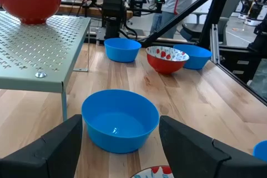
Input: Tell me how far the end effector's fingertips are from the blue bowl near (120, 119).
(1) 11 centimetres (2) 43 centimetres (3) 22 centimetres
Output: 3
